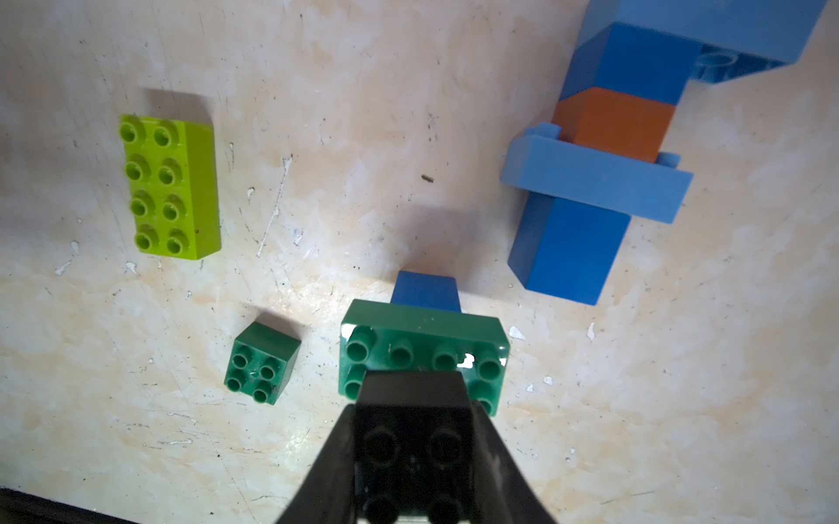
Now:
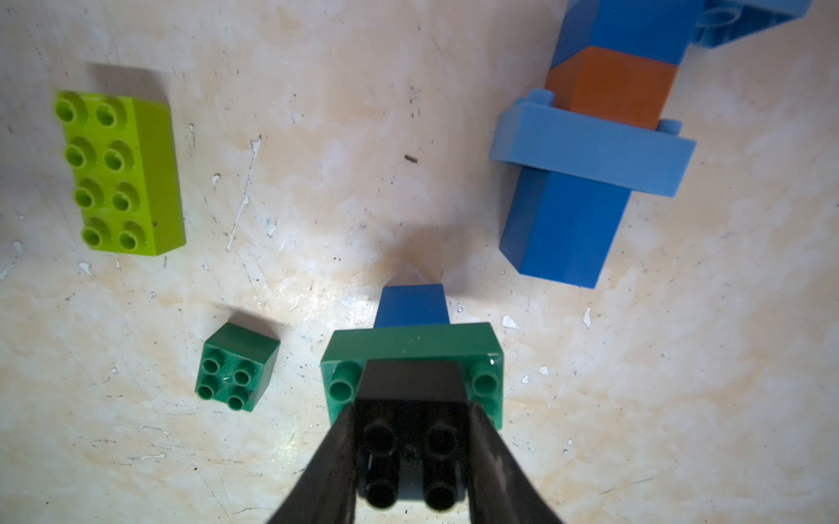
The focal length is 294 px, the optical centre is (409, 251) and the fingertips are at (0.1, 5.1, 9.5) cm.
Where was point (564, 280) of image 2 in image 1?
[567, 297]
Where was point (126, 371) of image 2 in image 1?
[162, 362]
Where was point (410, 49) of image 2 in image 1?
[430, 81]
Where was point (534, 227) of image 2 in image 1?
[539, 247]
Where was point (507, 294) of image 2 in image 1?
[514, 307]
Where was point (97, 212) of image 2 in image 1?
[148, 220]
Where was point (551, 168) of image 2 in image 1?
[556, 194]
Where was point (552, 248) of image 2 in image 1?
[556, 266]
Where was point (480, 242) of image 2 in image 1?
[489, 256]
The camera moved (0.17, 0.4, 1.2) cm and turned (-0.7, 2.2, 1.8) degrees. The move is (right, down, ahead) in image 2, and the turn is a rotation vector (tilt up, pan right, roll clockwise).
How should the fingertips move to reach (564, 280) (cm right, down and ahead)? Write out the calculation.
Match in image 1: (567, 297)
Lens distortion: small
Without the rotation = (567, 297) rotated by (0.7, -2.2, -1.8) degrees = (554, 288)
Parallax in x = 554 - 564 = -10 px
Pixels from centre = 554 - 409 = 145 px
Depth = (focal length * move right - pixels from centre * move ahead) / parallax = (294 * 0.17 - 145 * 1.2) / (-10) = (49.98 - 174) / (-10) = -124.02 / (-10) = 12.4 cm
Right of the camera = (x - centre x) * depth / focal length = (564 - 409) * 12.4 / 294 = 6.5 cm
Down from the camera = (y - centre y) * depth / focal length = (280 - 251) * 12.4 / 294 = 1.2 cm
Offset = (right, down, depth) - fingertips = (6.5, 1.2, 12.4) - (0.1, 5.1, 9.5) = (6.4, -3.9, 2.9) cm
If I closed now, would that point be between the fingertips? no
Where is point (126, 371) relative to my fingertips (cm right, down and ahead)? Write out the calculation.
Match in image 1: (162, 362)
Lens distortion: small
Without the rotation = (162, 362) rotated by (0.7, -2.2, -1.8) degrees = (147, 370)
Parallax in x = 147 - 126 = 21 px
Pixels from centre = 147 - 409 = -262 px
Depth = (focal length * move right - pixels from centre * move ahead) / parallax = (294 * 0.17 - (-262) * 1.2) / 21 = (49.98 - (-314.4)) / 21 = 364.38 / 21 = 17.4 cm
Right of the camera: about -16.8 cm
Down from the camera: about 6.6 cm
Offset = (right, down, depth) - fingertips = (-16.8, 6.6, 17.4) - (0.1, 5.1, 9.5) = (-16.9, 1.5, 7.9) cm
If I closed now, would that point be between the fingertips? no
